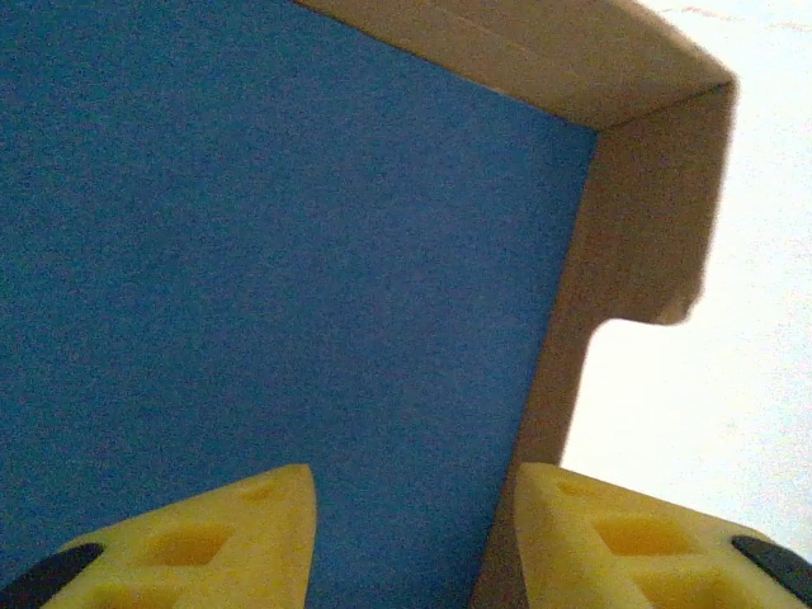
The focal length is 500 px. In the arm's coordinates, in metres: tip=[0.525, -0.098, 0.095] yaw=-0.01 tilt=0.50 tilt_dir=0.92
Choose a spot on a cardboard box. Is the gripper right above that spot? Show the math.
Cardboard box: at (599, 64)
Going straight down, the gripper lands at: (351, 409)
Offset right in the image ≈ 0.060 m
Offset up in the image ≈ 0.095 m
Image right, in the arm's axes = (cos(yaw), sin(yaw)) = (cos(-0.01), sin(-0.01)) = (1.000, -0.010)
Image up, in the arm's axes = (-sin(yaw), cos(yaw)) = (0.010, 1.000)
Move = offset right × image right + offset up × image up = 0.060 × (1.000, -0.010) + 0.095 × (0.010, 1.000) = (0.061, 0.094) m
New position = tip + move = (0.525, -0.098) + (0.061, 0.094) = (0.586, -0.004) m
Length of the move = √(0.061² + 0.094²) = 0.112 m
Lined up (within 0.02 m)? 0.112 ≥ 0.02, so no
